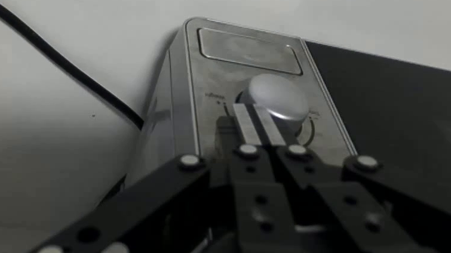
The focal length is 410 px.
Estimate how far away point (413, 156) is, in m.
0.202
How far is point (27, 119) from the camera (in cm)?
32.1
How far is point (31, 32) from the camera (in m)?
0.263
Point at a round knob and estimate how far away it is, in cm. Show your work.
Position in the image: (273, 92)
Opposite edges: (250, 81), (307, 114)
Size in pixels = sqrt((307 - 250)**2 + (114 - 81)**2) = 66 px
Actual size ~ 3.0 cm
Distance = focal length * actual size / size in pixels = 410 * 3.0 / 66 = 18.6 cm
